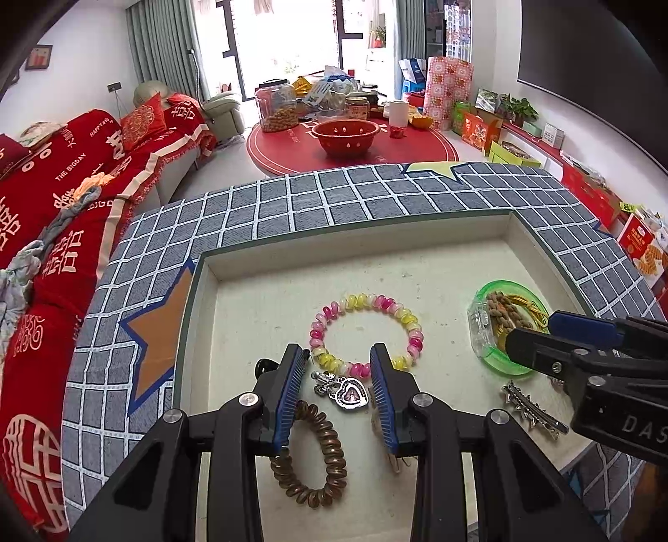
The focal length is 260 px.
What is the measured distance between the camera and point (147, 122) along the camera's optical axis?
1.185m

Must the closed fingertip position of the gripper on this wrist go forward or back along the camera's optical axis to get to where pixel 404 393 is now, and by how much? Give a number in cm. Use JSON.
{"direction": "back", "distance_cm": 4.5}

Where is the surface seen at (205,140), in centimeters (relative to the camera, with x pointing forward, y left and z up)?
(163.6, 105.9, 116.5)

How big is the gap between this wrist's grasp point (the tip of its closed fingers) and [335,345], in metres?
0.034

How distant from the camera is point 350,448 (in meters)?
0.123

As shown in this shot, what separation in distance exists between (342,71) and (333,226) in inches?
48.50

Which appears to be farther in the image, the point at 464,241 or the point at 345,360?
the point at 464,241

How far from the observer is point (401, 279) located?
0.197 metres

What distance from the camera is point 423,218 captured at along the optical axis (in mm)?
200

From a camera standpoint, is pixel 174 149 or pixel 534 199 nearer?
pixel 534 199

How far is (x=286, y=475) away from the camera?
105 millimetres

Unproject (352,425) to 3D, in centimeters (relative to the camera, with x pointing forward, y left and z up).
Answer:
(13.1, -0.9, -8.0)

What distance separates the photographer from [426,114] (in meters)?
1.916

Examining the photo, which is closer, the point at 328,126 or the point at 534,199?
the point at 534,199

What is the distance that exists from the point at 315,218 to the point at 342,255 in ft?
0.237

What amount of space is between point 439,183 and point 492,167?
13.9 centimetres

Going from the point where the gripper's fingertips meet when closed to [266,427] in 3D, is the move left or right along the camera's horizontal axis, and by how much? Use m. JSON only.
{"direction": "left", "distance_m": 0.021}

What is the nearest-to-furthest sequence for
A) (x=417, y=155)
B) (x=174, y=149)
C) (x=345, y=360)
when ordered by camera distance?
(x=345, y=360) → (x=417, y=155) → (x=174, y=149)

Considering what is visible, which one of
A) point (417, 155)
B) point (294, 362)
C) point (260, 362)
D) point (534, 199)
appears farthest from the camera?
point (417, 155)

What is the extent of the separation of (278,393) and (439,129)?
8.688ft

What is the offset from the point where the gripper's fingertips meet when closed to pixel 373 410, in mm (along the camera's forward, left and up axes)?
(5, -22, -38)

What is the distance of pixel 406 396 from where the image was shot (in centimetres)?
8.3

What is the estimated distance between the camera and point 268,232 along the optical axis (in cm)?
24.9

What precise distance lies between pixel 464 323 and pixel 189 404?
0.624 ft

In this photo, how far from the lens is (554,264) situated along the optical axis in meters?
0.162

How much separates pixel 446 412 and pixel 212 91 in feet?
13.069

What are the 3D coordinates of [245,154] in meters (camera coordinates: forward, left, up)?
(1.788, 0.737, 1.050)
